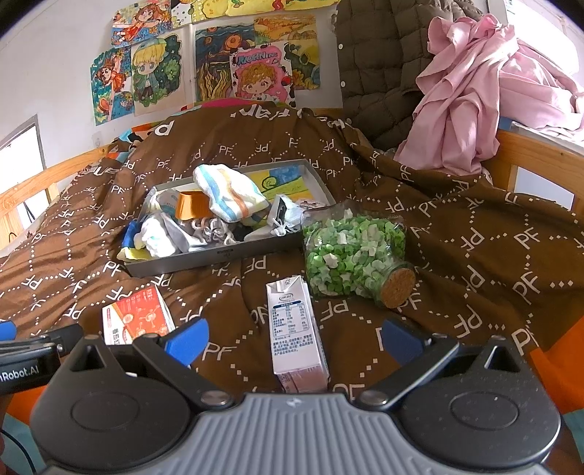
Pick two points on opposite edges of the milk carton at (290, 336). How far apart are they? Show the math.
Real size ≈ 4.2 cm
Opposite edges: (270, 341), (318, 330)
Size in the image = sqrt((318 - 270)^2 + (341 - 330)^2) = 49 px
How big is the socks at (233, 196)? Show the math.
Real size ≈ 9.3 cm
Opposite edges: (215, 164), (246, 217)
Size in the image = sqrt((246 - 215)^2 + (217 - 164)^2) = 61 px
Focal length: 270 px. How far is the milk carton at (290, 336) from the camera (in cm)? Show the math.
Distance = focal length * real size / size in the image = 270 * 4.2 / 49 = 23.1 cm
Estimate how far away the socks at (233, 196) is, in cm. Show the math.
Distance = focal length * real size / size in the image = 270 * 9.3 / 61 = 41.2 cm
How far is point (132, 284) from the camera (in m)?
0.353
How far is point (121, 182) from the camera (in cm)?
51.9
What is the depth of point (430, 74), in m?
0.430
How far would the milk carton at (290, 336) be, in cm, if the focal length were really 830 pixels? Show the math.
Distance = focal length * real size / size in the image = 830 * 4.2 / 49 = 71.1 cm
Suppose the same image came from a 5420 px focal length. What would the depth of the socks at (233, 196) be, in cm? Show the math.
Distance = focal length * real size / size in the image = 5420 * 9.3 / 61 = 826.3 cm
